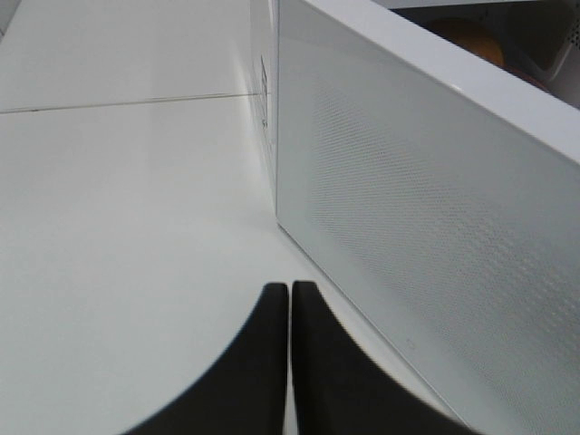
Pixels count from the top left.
Calculate the distance from the surface at (x=75, y=390) to the surface at (x=321, y=37). 325 mm
Calculate the distance from the surface at (x=146, y=235) to the surface at (x=233, y=303). 122 mm
Calculate the distance from the surface at (x=33, y=180) to the surface at (x=149, y=27). 353 mm
Tell me: the surface at (x=233, y=303) or the surface at (x=33, y=180), which is nearer the camera? the surface at (x=233, y=303)
From where this photo was taken, how far away is the surface at (x=75, y=390)? 359 mm
Check: the surface at (x=280, y=110) nearer than 200 mm to camera? (yes/no) no
